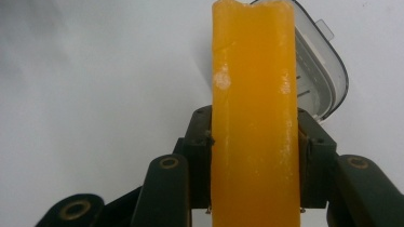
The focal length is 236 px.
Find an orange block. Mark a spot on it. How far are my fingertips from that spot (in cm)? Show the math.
Where the fingertips would meet: pixel (247, 125), depth ≈ 11.2 cm
Orange block: pixel (254, 122), depth ≈ 7.9 cm
Ahead = object depth - fingertip depth = 7.9 - 11.2 = -3.3 cm
Right of the fingertips ≈ 0.0 cm
Down from the fingertips ≈ -0.3 cm
Straight-line distance = √(ahead² + right² + down²) = √((-3.3)² + 0.0² + (-0.3)²) = 3.3 cm
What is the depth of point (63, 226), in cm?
5.1
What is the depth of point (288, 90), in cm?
8.1
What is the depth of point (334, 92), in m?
0.19
